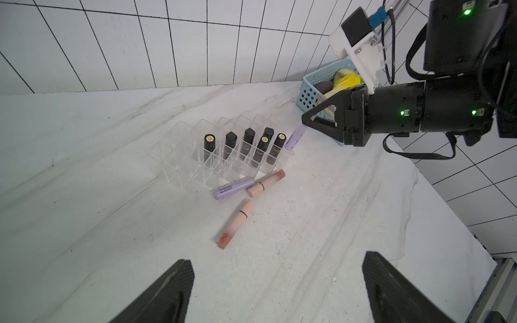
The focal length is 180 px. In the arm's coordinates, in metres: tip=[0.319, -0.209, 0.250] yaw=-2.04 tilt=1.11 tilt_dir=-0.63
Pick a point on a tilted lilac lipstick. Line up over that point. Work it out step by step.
Tilted lilac lipstick: at (294, 137)
Going straight down, the gripper lands at: (221, 287)
Offset right in the image: about 0.072 m
Offset up in the image: about 0.179 m
Image right, in the arm's axes = (cos(yaw), sin(yaw)) = (cos(-2.04), sin(-2.04)) = (-0.452, -0.892)
Image up, in the arm's axes = (-sin(yaw), cos(yaw)) = (0.892, -0.452)
Move = offset right * image right + offset up * image up = 0.072 * (-0.452, -0.892) + 0.179 * (0.892, -0.452) = (0.127, -0.145) m
Goal = tip + move = (0.319, -0.209) + (0.127, -0.145) = (0.446, -0.354) m
Length of the move = sqrt(0.127^2 + (-0.145)^2) = 0.193 m
Already lined up (within 0.02 m)? 0.193 >= 0.02, so no
